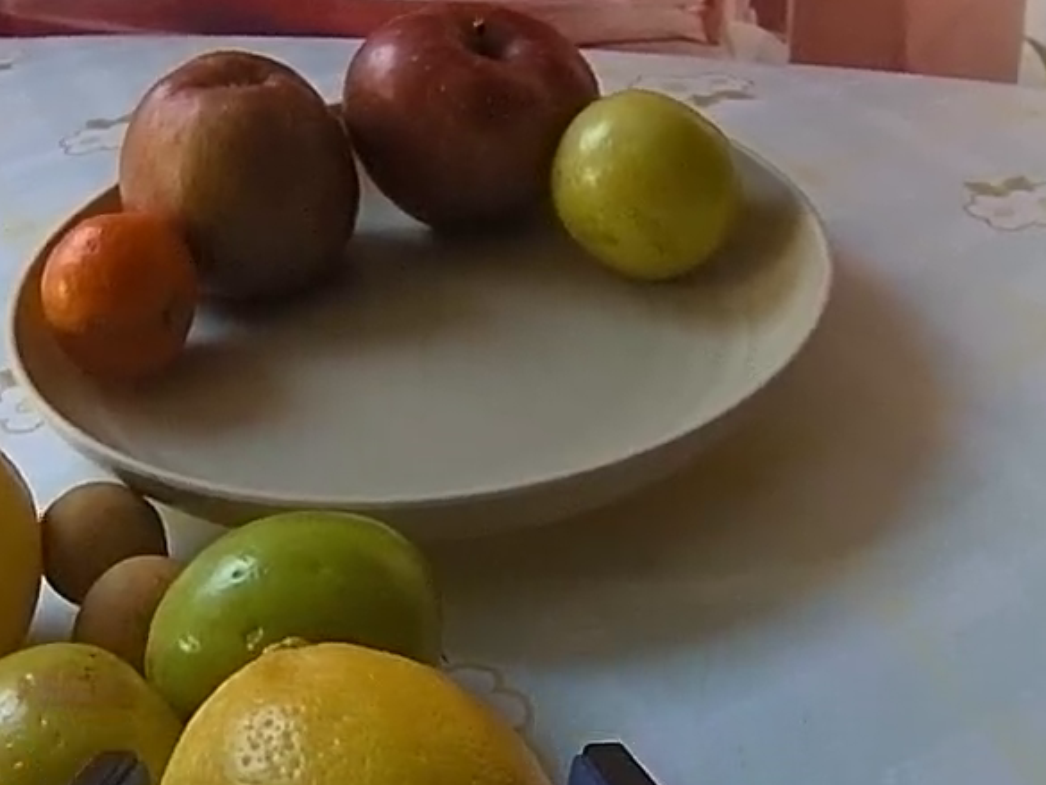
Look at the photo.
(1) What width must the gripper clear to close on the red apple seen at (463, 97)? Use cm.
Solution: approx. 5.8 centimeters
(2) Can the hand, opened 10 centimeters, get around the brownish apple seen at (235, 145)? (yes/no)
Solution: yes
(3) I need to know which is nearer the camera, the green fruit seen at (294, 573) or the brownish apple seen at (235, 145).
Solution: the green fruit
